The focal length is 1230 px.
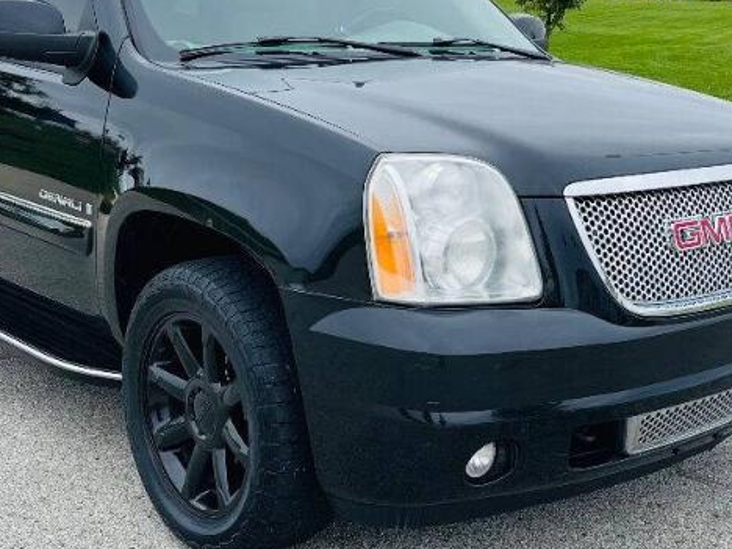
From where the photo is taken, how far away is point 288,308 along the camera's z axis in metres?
2.90

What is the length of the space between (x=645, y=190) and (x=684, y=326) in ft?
1.12

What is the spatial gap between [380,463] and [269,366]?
37 cm

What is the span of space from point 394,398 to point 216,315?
0.57 meters

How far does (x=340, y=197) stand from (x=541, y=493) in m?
0.84

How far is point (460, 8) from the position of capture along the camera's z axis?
180 inches

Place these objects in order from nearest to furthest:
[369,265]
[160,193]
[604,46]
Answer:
1. [369,265]
2. [160,193]
3. [604,46]

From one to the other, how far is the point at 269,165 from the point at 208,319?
424 millimetres

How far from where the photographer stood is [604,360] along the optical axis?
9.13 ft

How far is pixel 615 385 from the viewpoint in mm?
2810

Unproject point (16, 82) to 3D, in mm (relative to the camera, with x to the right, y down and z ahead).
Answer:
(-1078, -600, 3922)

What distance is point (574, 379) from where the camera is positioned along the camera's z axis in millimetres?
2754

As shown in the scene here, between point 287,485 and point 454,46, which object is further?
point 454,46

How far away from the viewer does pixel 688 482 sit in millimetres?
3803

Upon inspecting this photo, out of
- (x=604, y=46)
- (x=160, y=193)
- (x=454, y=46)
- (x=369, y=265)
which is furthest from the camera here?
(x=604, y=46)

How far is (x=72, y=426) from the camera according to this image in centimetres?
433

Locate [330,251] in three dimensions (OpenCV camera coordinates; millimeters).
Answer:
(-77, -54, 2808)

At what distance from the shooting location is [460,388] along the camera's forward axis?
269 cm

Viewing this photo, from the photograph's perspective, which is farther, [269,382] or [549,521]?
[549,521]

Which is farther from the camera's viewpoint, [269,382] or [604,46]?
[604,46]

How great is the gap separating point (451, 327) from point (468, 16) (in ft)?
7.03

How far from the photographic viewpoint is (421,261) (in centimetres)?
275

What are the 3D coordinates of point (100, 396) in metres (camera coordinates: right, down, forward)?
(-0.96, 0.44, 4.65)
